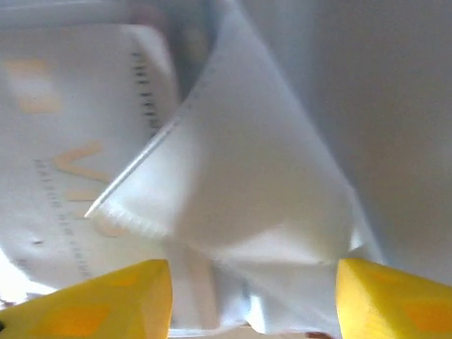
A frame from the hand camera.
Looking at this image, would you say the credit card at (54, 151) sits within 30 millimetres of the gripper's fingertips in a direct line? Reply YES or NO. NO
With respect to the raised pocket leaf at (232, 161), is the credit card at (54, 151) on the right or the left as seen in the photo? left
